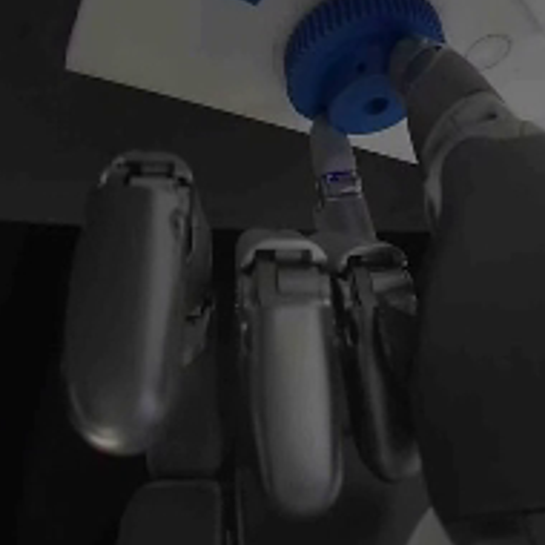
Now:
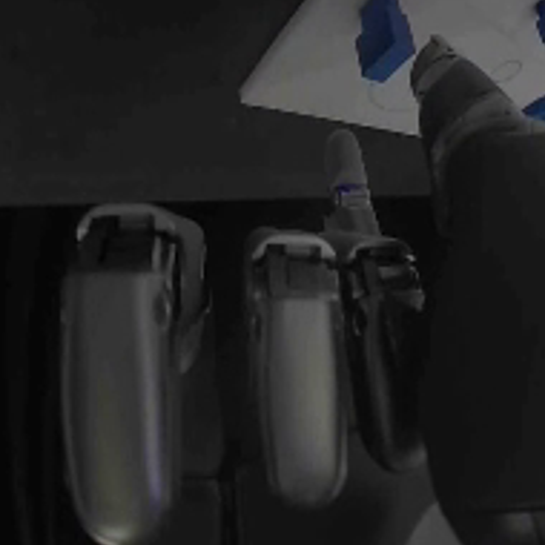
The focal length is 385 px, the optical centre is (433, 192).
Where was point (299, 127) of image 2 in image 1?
[189, 115]
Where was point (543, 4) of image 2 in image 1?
out of view
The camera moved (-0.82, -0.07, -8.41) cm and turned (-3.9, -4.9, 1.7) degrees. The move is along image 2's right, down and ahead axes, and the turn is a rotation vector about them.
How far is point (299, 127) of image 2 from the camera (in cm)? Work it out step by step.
Match in image 1: (189, 115)
Lens distortion: too large to triangulate
Depth ≈ 23.6 cm
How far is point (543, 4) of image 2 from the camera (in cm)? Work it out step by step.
Match in image 1: out of view, so can't triangulate
Depth ≈ 16.3 cm
